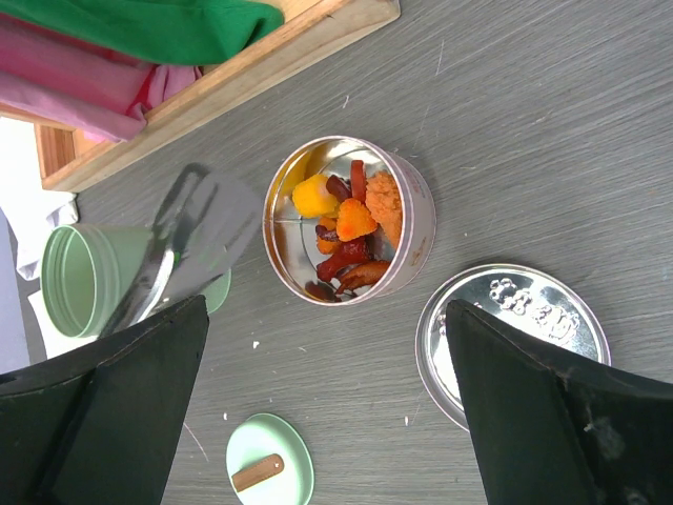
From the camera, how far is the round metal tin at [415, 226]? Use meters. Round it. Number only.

0.31

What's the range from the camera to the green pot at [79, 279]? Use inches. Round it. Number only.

17

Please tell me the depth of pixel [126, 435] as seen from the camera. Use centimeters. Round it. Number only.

9

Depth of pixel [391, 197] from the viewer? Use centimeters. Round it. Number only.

32

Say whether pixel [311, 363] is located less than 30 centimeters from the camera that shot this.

No.

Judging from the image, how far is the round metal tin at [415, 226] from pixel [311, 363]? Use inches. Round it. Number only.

8

